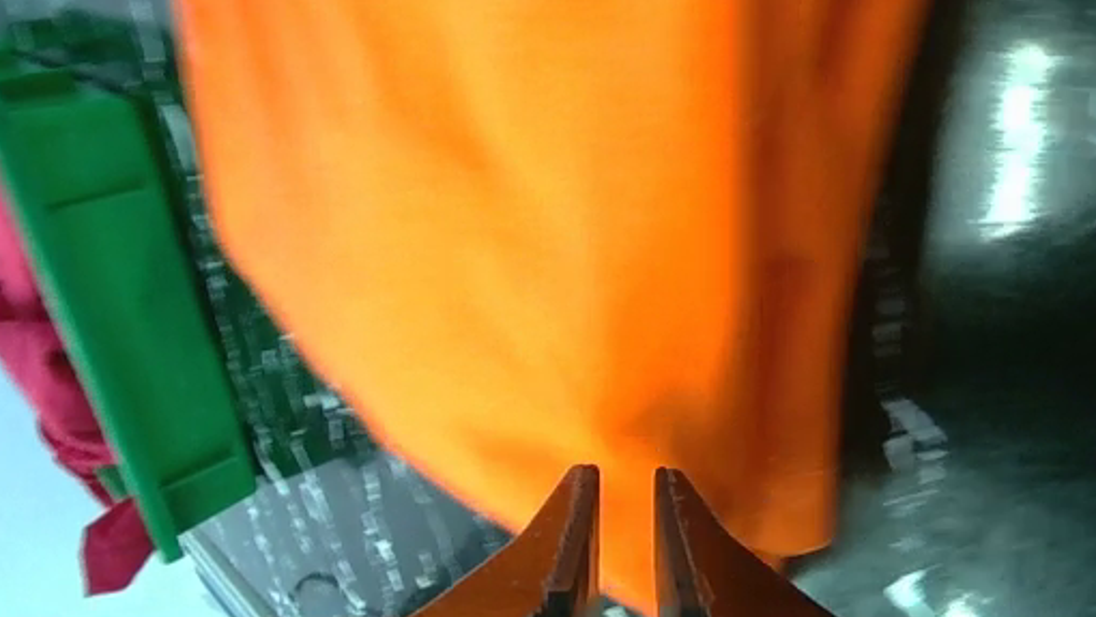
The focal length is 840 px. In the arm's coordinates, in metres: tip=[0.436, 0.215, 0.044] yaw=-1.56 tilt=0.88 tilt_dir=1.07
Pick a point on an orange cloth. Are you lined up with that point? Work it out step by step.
Orange cloth: pixel (546, 112)
Spot straight below the gripper: (627, 482)
Error right in the picture ≈ -0.013 m
Error up in the picture ≈ 0.062 m
Picture right, in the arm's axes = (cos(yaw), sin(yaw)) = (cos(-1.56), sin(-1.56)) = (0.011, -1.000)
Picture up, in the arm's axes = (-sin(yaw), cos(yaw)) = (1.000, 0.011)
Move = error right × picture right + error up × picture up = -0.013 × (0.011, -1.000) + 0.062 × (1.000, 0.011) = (0.062, 0.014) m
Target = tip + move = (0.436, 0.215) + (0.062, 0.014) = (0.498, 0.229) m
Length of the move = √(0.062² + 0.014²) = 0.064 m
Lined up (within 0.02 m)? 0.064 ≥ 0.02, so no
